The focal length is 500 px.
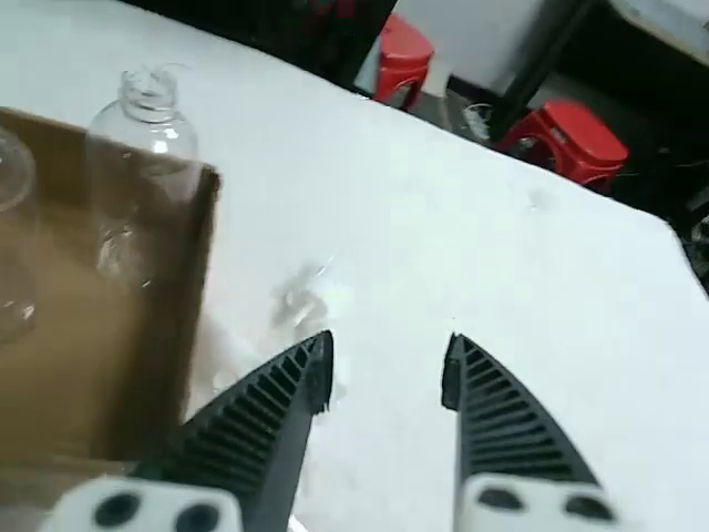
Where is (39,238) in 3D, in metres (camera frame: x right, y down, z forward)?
(-0.158, -0.013, 0.243)

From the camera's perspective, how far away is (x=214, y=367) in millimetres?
242

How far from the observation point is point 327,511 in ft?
0.743

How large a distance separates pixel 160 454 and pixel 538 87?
2120 mm

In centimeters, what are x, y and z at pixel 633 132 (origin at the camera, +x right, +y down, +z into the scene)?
(110.7, -55.5, 207.2)

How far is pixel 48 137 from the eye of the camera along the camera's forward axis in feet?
0.732

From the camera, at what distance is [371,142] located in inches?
16.36

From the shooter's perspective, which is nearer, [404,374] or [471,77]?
[404,374]

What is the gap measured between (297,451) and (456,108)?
2.143 m

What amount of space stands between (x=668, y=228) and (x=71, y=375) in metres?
0.575

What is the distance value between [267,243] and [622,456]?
0.864 ft

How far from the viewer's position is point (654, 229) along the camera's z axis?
53.4 cm

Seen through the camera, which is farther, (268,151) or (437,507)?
(268,151)

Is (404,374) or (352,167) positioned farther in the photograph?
(352,167)

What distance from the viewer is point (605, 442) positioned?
0.323m

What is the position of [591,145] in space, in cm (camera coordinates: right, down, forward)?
(63.4, -33.9, 140.8)

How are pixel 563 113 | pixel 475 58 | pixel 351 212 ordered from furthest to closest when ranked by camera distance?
pixel 475 58 → pixel 563 113 → pixel 351 212

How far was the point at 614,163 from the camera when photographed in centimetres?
140.7

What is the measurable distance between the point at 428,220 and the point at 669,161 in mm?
2070

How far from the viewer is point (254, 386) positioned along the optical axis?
0.106m

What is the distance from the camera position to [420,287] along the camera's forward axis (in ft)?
1.104

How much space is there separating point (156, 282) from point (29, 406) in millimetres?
78

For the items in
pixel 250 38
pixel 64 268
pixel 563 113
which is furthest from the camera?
pixel 563 113
